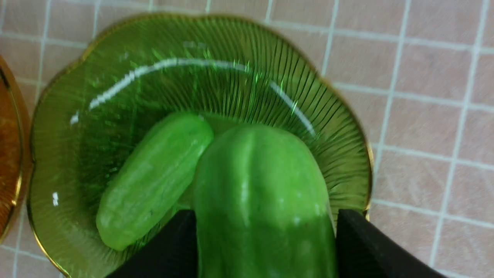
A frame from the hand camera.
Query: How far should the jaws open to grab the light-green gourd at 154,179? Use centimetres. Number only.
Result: 4.9
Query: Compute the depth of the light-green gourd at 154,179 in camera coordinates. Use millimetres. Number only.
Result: 250
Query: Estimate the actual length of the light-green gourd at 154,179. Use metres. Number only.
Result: 0.115
